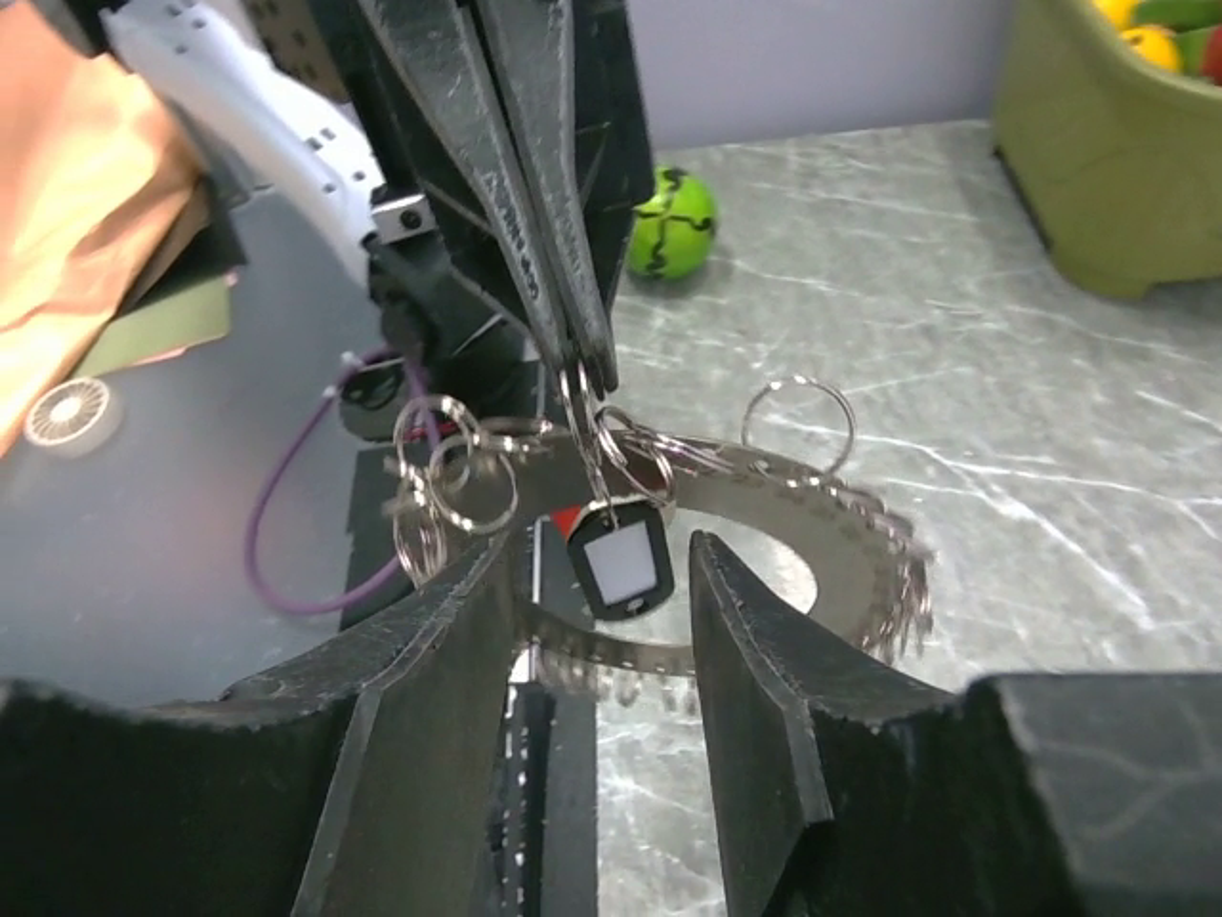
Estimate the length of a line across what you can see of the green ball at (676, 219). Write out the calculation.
Actual size ≈ 7.5 cm
Endpoints: (665, 278), (685, 173)
Size in the image = √((685 - 665)² + (278 - 173)²) = 107 px
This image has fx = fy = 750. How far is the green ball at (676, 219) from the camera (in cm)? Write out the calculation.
Distance = focal length × actual size / size in the image = 750 × 7.5 / 107 = 52.6 cm
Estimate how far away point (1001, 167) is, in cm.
62.8
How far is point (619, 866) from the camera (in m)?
0.375
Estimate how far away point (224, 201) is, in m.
0.700
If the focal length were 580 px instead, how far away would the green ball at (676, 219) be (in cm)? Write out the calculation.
Distance = focal length × actual size / size in the image = 580 × 7.5 / 107 = 40.7 cm
